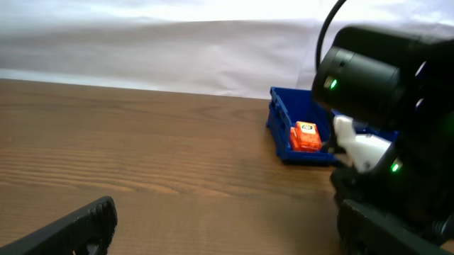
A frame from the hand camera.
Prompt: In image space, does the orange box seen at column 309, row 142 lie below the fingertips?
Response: Nope.

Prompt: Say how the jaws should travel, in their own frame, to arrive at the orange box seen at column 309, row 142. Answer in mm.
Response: Right 130 mm, down 119 mm and forward 273 mm.

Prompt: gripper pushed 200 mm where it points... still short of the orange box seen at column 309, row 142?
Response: Yep.

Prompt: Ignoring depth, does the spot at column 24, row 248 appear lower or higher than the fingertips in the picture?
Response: Lower.

